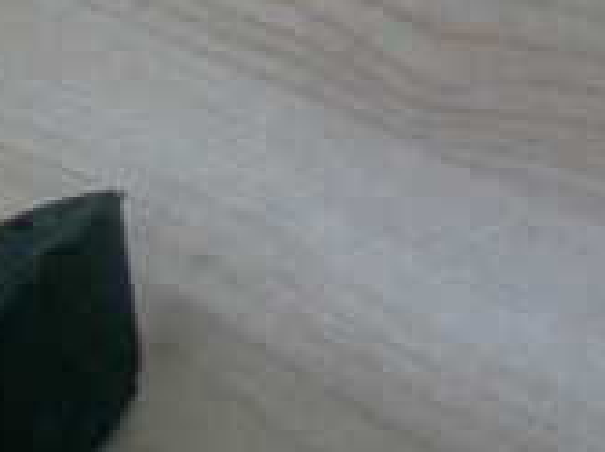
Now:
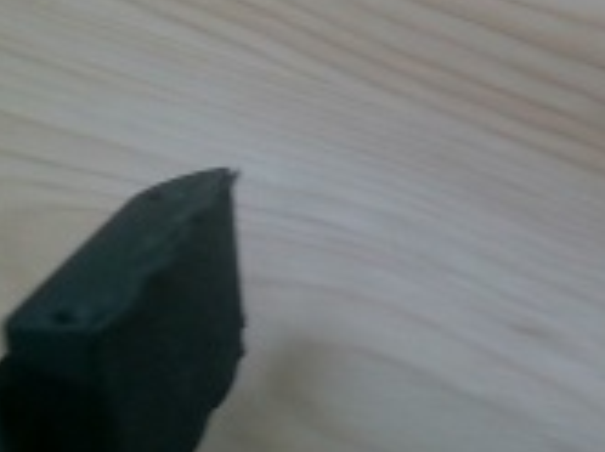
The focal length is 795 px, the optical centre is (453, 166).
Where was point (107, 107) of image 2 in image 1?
out of view
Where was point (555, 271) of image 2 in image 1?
[238, 197]
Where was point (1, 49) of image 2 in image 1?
out of view
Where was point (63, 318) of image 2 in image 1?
on the gripper
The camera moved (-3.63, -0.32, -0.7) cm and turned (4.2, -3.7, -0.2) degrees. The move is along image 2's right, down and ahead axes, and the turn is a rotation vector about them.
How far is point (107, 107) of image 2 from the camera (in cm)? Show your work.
In image 1: out of view, so can't triangulate
Estimated depth ≈ 13.3 cm
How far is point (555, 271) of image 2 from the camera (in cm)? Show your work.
In image 1: (238, 197)
Lens distortion: small
Corrected for the turn = (238, 197) rotated by (-4.2, 3.7, 0.2) degrees = (291, 254)
Shift in x = 291 - 555 = -264 px
Pixels from centre = 291 - 453 = -162 px
Depth = (focal length · move right - pixels from centre · move ahead) / shift = (795 · (-3.63) - (-162) · (-0.7)) / (-264) = (-2885.85 - 113.4) / (-264) = -2999.25 / (-264) = 11.4 cm
